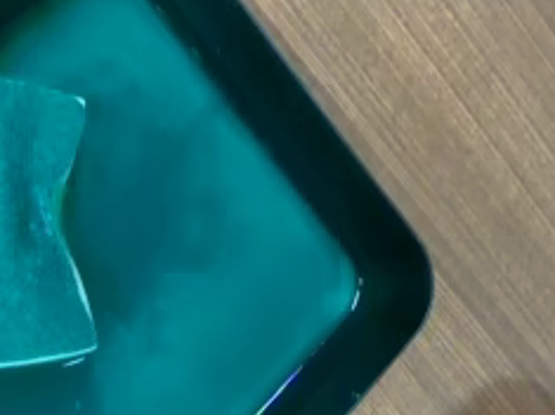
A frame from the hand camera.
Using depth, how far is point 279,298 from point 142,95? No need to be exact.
10 centimetres
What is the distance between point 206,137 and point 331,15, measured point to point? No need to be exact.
9 centimetres
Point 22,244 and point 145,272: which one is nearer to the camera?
point 22,244
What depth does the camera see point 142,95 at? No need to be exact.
29 centimetres
